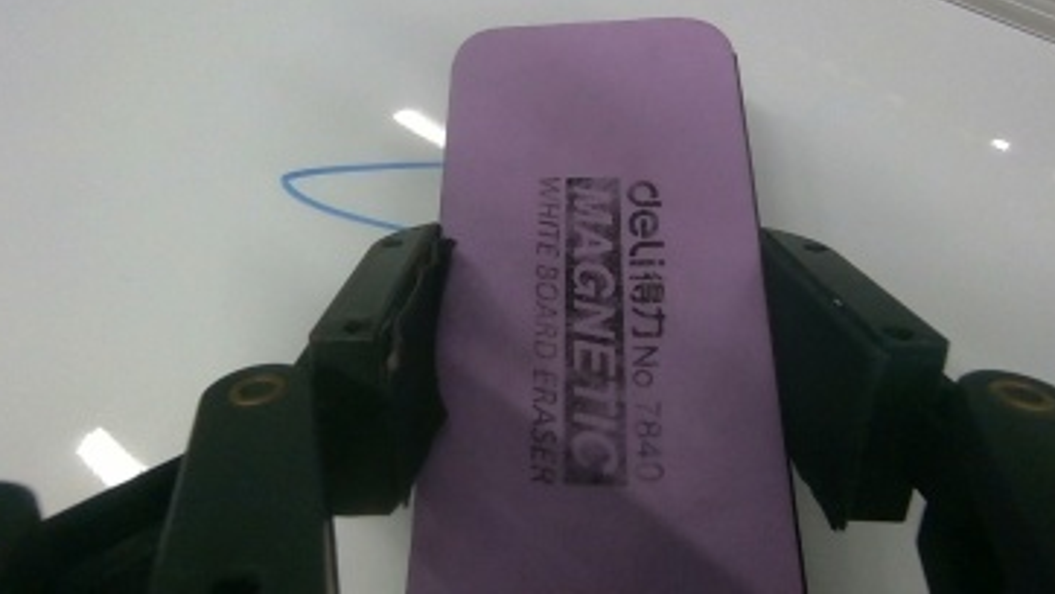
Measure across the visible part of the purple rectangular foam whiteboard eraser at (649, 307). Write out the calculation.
Actual size ≈ 4.4 cm
Edge pixels: (444, 307), (765, 307)
Size in the image = 765 − 444 = 321 px
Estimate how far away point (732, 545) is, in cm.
7.5
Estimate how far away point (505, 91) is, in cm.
9.9
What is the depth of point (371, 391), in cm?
7.0
